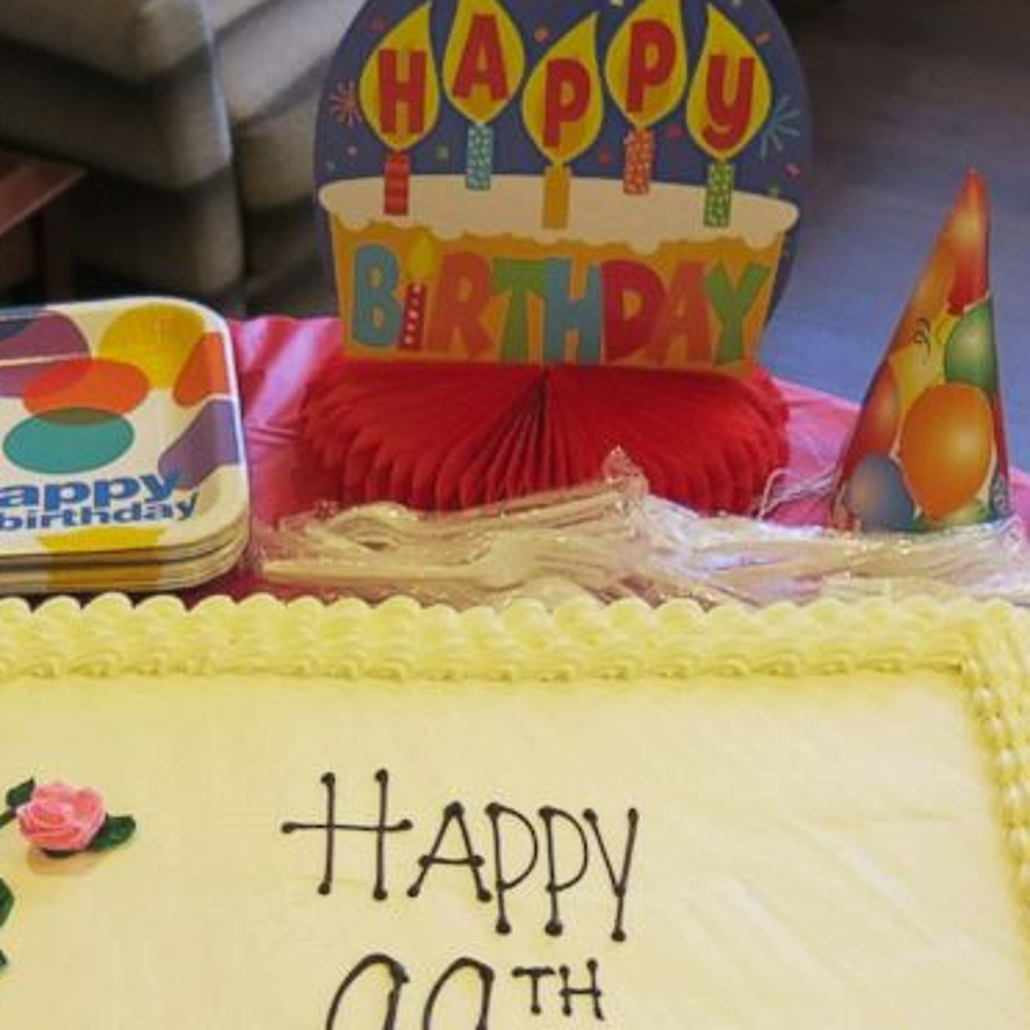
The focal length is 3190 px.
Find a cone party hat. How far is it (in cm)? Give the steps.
Pixel: (934, 397)
Edge pixels: (904, 532), (978, 173)
Apparent size = sqrt((978 - 904)^2 + (532 - 173)^2) = 367 px
Physical size: about 15.7 cm
Depth = focal length * physical size / apparent size = 3190 * 15.7 / 367 = 136.5 cm
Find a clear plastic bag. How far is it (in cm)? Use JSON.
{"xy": [707, 563], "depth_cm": 136.6}
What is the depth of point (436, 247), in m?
1.41
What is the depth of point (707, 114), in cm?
136.1
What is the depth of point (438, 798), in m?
1.22
